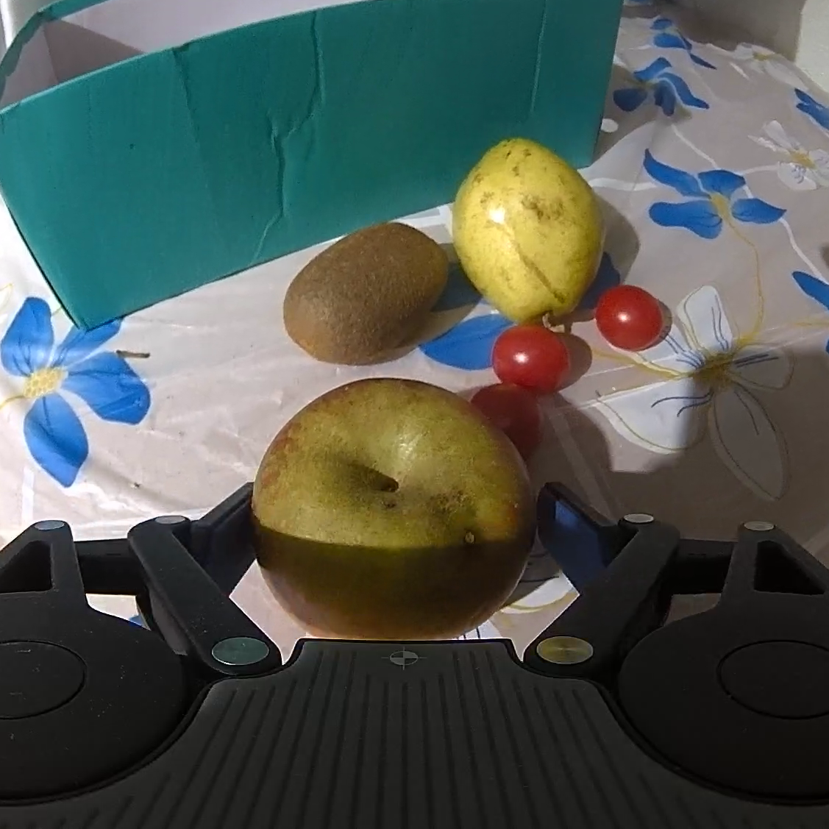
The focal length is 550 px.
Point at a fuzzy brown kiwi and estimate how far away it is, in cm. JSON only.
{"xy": [365, 304], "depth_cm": 18.4}
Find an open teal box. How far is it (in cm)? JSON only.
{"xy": [290, 168], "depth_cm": 20.6}
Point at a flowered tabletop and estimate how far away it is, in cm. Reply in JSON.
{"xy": [732, 285], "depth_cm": 23.0}
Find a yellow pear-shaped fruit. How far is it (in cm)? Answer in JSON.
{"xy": [527, 228], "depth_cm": 18.3}
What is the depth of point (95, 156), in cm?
16.2
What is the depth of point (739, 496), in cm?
16.8
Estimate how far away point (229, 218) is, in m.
0.210
